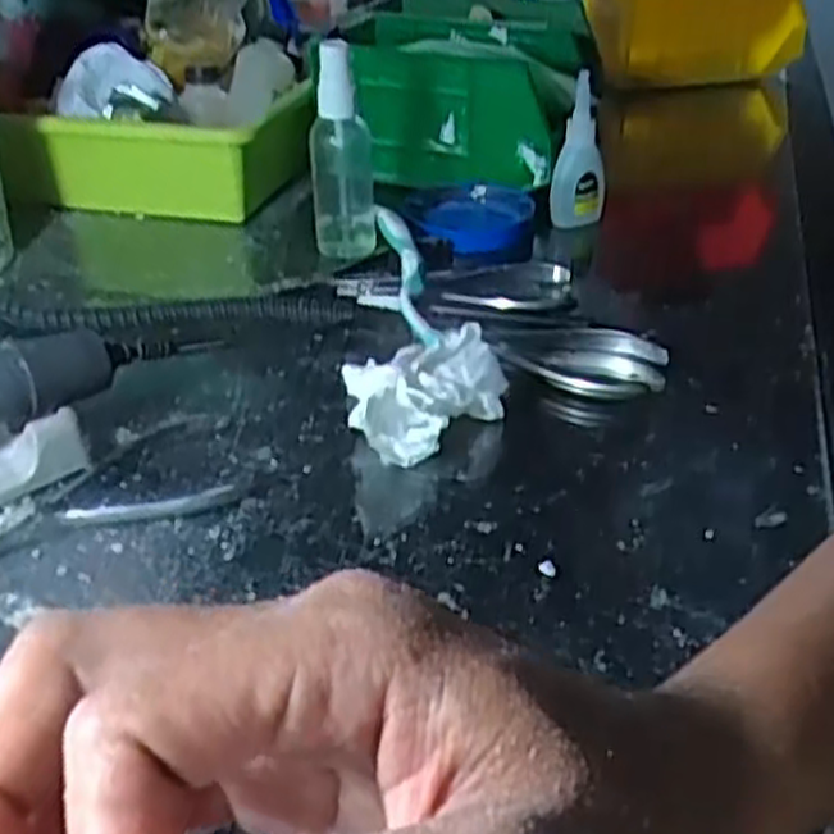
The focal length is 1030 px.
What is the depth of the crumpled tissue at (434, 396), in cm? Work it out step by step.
Edge pixels: (348, 426), (503, 373)
True size ≈ 6.9 cm
Size in the image = √((503 − 348)² + (426 − 373)²) = 164 px
Distance = focal length × true size / size in the image = 1030 × 6.9 / 164 = 43.3 cm
